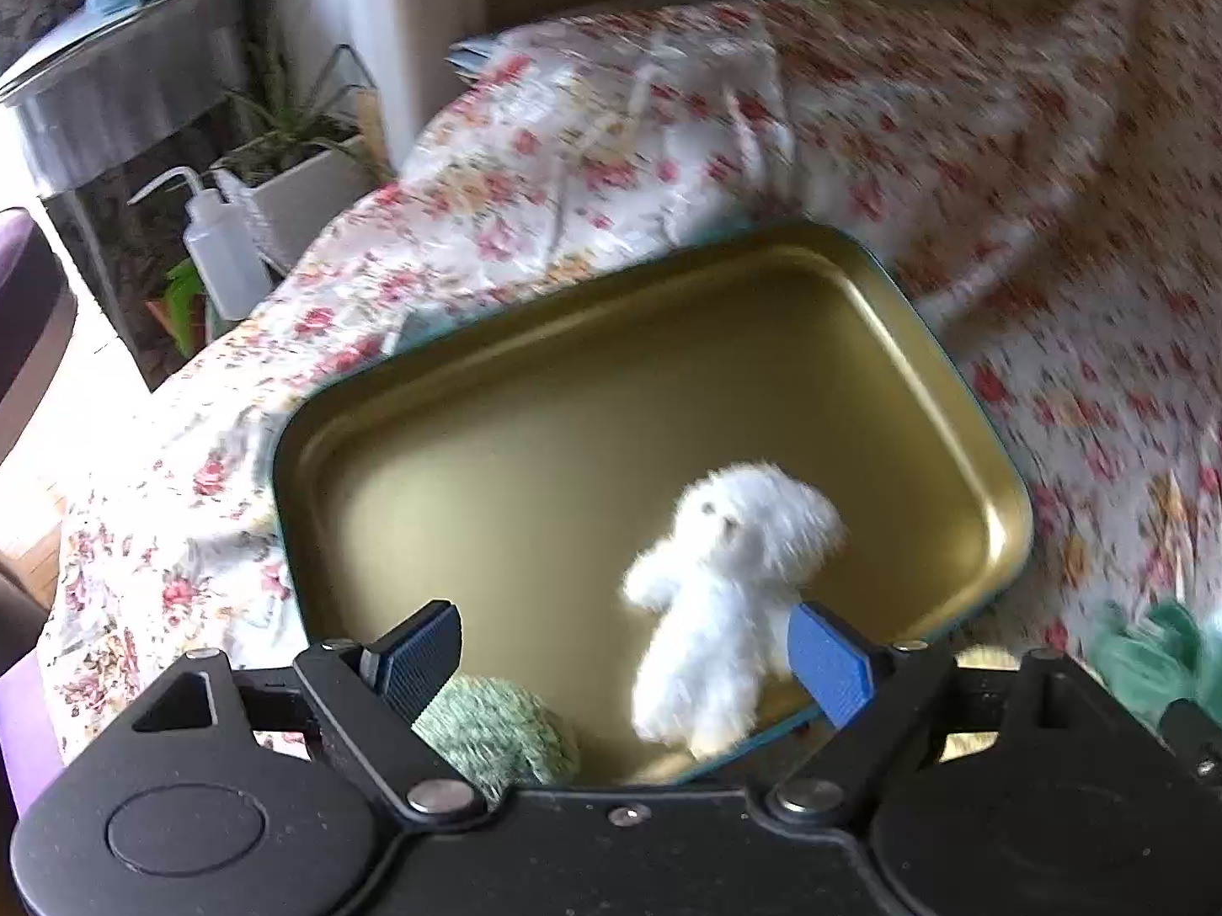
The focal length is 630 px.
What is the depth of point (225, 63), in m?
0.491
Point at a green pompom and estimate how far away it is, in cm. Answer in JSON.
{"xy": [496, 726], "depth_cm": 18.5}
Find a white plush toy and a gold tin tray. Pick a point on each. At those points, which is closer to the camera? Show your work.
White plush toy: pixel (731, 589), depth ~ 22.6 cm
Gold tin tray: pixel (911, 327), depth ~ 28.3 cm
Comparison: 22.6 < 28.3
Answer: white plush toy
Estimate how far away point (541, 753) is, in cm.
18.5
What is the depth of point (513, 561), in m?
0.256
